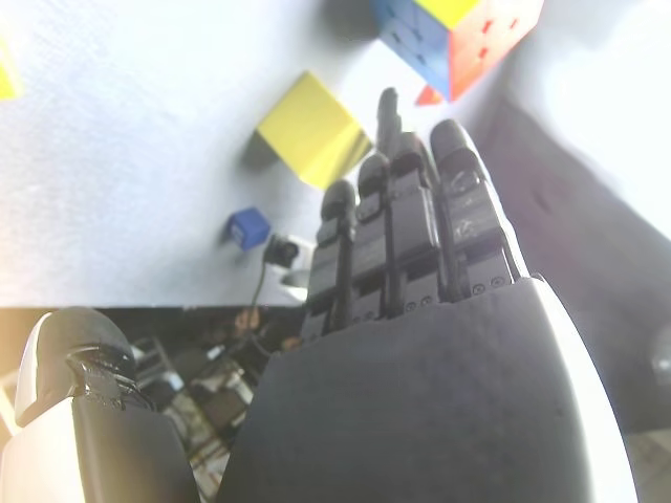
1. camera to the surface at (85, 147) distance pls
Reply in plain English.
The camera sees the surface at (85, 147) at a depth of 21.5 cm.
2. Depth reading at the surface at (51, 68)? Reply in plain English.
The range from the camera to the surface at (51, 68) is 17.1 cm.
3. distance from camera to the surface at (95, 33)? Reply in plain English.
In camera coordinates, the surface at (95, 33) has a depth of 17.3 cm.
